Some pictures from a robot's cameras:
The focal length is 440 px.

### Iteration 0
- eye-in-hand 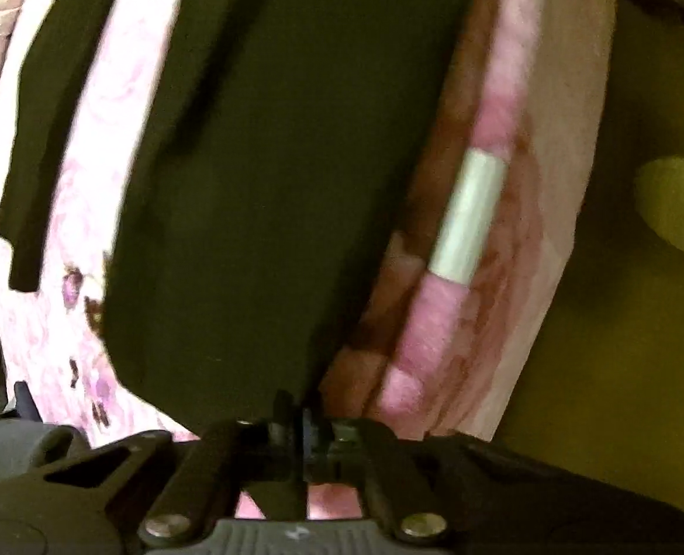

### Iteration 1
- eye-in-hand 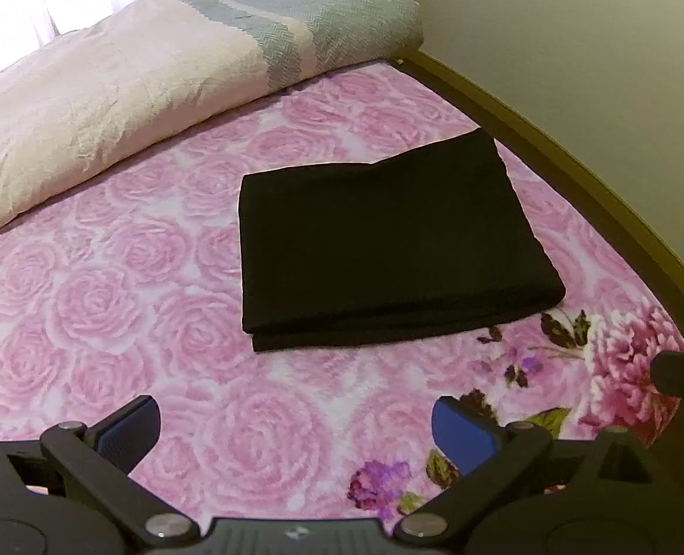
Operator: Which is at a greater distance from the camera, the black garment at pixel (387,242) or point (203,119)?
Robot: point (203,119)
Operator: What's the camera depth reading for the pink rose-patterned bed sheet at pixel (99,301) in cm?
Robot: 49.2
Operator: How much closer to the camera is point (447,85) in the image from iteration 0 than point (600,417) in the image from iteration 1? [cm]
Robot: 24.8
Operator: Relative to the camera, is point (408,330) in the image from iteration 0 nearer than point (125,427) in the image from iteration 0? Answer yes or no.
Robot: Yes
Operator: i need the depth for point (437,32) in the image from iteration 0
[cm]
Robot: 14.1
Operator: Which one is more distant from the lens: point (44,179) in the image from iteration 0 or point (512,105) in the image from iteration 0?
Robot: point (44,179) in the image from iteration 0
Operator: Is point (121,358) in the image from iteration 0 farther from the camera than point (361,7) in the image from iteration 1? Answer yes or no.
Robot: No
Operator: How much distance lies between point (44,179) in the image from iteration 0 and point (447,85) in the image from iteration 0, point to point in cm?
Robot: 34.9
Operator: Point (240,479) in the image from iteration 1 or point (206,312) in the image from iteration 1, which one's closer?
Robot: point (240,479) in the image from iteration 1
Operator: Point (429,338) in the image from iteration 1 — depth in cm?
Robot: 45.6
